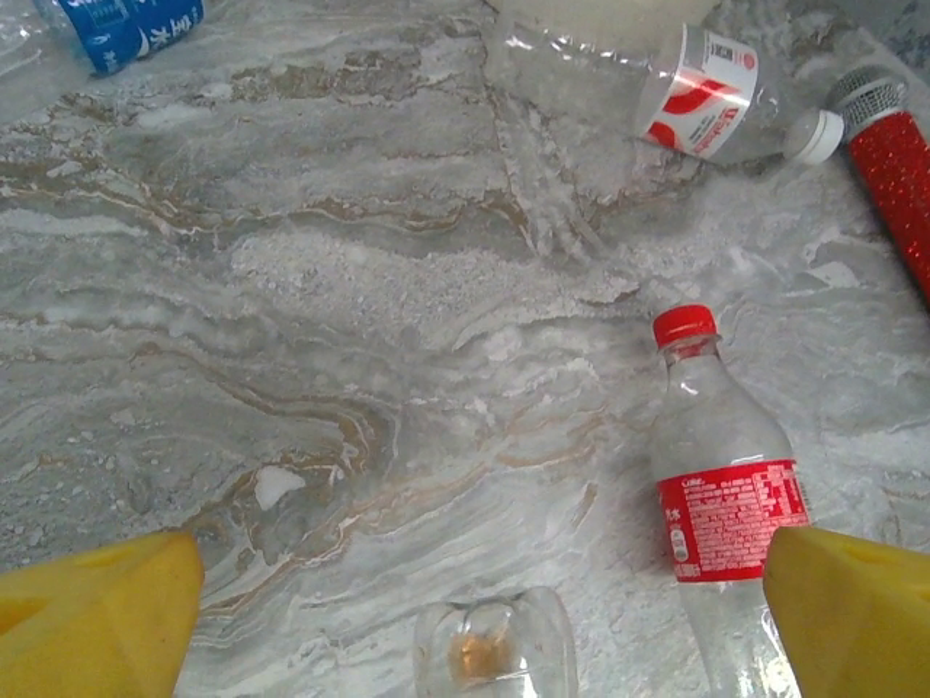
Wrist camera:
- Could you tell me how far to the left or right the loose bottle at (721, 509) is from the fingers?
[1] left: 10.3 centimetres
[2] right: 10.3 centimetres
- 2
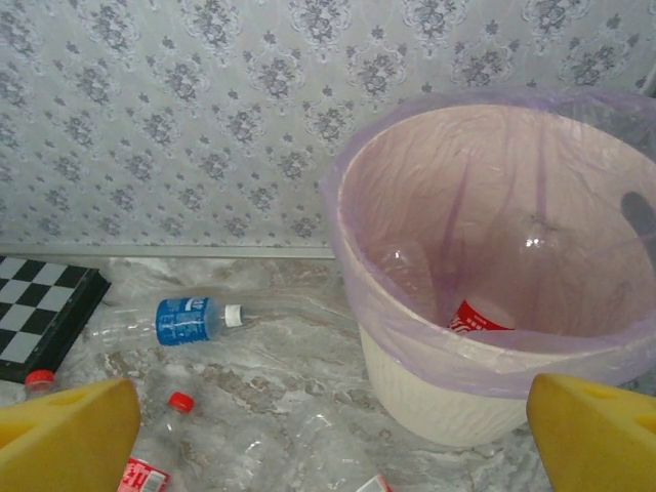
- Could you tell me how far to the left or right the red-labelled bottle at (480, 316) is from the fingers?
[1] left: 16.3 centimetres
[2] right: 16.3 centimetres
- 2
